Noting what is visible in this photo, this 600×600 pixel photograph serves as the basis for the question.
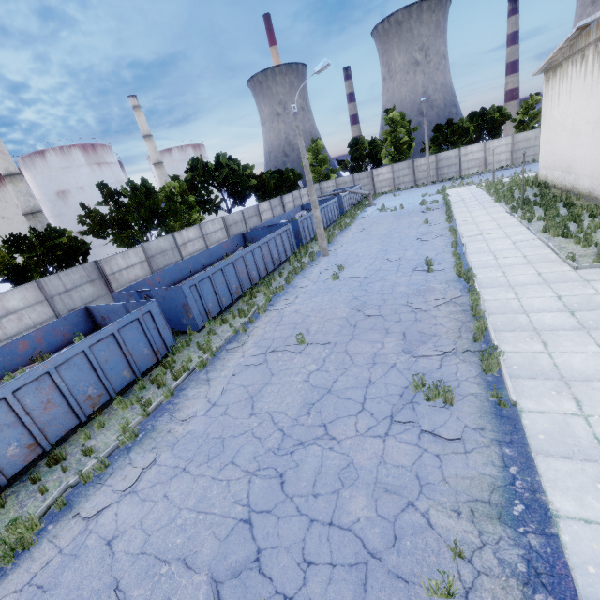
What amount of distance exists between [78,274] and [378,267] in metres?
15.4

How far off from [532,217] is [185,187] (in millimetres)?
27357

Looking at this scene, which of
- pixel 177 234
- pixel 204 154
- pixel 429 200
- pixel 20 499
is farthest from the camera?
pixel 204 154

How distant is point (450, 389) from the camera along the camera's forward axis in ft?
22.3

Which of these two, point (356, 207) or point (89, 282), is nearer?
point (89, 282)

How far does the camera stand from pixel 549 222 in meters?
14.8

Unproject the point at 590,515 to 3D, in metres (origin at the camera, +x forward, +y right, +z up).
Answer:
(4.12, 3.99, -2.96)

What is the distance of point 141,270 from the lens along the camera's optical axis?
1838 centimetres

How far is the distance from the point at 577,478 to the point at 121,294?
52.0ft

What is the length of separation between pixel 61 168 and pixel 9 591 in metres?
54.0

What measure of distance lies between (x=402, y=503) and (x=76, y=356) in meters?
9.14

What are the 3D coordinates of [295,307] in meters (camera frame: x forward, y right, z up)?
(13.34, -0.19, -0.31)

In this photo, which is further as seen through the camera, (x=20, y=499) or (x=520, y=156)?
(x=520, y=156)

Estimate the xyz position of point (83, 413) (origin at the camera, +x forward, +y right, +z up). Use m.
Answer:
(8.73, -6.29, -3.31)

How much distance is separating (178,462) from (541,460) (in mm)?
7008

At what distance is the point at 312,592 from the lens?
13.4 ft

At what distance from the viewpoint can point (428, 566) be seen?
403cm

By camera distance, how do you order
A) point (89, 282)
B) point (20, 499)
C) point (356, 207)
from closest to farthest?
point (20, 499) < point (89, 282) < point (356, 207)

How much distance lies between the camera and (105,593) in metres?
4.57

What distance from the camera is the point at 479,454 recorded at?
5.27 meters

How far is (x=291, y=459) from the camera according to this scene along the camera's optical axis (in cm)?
610

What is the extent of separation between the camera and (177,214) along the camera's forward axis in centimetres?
2373

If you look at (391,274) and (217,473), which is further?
(391,274)
